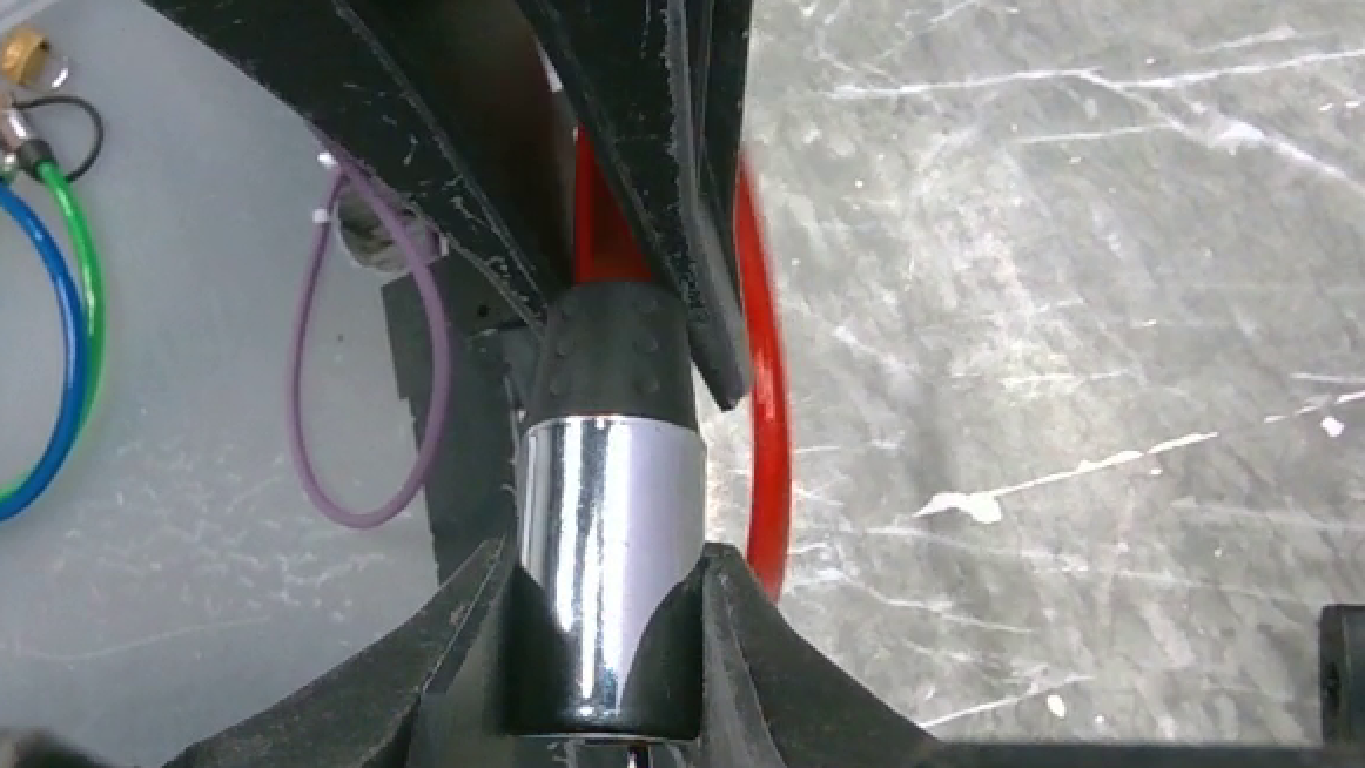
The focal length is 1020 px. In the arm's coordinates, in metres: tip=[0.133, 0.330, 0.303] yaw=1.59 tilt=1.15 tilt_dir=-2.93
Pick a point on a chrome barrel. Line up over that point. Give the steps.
Chrome barrel: at (600, 560)
Going straight down, the gripper lands at: (921, 641)
Offset right in the picture ≈ 0.010 m (as if seen from straight overhead; perspective puts the point's pixel left of the landing spot)
Offset up in the picture ≈ -0.003 m
Picture right, in the arm's axes = (cos(yaw), sin(yaw)) = (cos(1.59), sin(1.59)) = (-0.019, 1.000)
Picture up, in the arm's axes = (-sin(yaw), cos(yaw)) = (-1.000, -0.019)
Move = offset right × picture right + offset up × picture up = 0.010 × (-0.019, 1.000) + (-0.003) × (-1.000, -0.019) = (0.003, 0.010) m
New position = tip + move = (0.133, 0.330) + (0.003, 0.010) = (0.136, 0.340) m
Length of the move = √(0.003² + 0.010²) = 0.010 m
Lined up before the move (within 0.02 m)? 0.010 < 0.02, so yes
